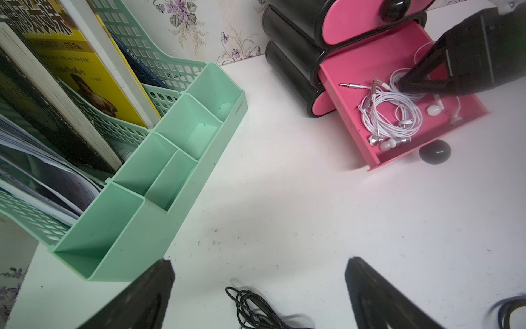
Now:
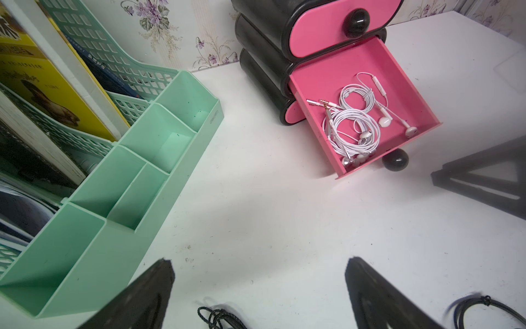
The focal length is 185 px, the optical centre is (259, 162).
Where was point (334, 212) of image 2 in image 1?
[361, 203]
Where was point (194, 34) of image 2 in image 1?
[219, 29]
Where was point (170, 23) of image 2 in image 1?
[197, 19]
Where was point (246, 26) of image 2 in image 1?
[274, 17]
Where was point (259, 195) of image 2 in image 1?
[284, 184]
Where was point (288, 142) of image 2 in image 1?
[313, 132]
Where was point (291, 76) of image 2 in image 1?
[321, 65]
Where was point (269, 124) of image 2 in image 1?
[294, 116]
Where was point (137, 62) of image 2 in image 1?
[168, 56]
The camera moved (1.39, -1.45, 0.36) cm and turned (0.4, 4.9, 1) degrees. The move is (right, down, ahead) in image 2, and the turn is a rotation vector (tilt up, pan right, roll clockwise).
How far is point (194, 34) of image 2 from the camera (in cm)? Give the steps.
Match in image 1: (219, 29)
Lens distortion: small, but non-square pixels can throw off triangulation
Depth by eye ≈ 44.5 cm
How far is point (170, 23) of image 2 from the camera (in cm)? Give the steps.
Match in image 1: (197, 19)
Lens distortion: small, but non-square pixels can throw off triangulation
Depth by eye ≈ 41.2 cm
